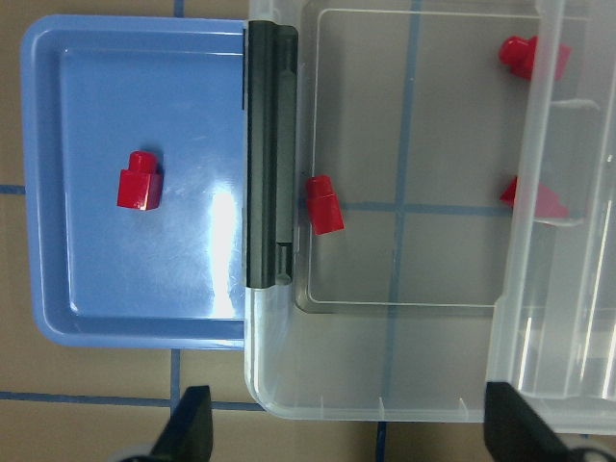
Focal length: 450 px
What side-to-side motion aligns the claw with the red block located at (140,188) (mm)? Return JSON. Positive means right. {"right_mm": -183}
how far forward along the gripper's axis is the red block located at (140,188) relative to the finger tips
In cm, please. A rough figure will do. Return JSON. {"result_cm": 29}
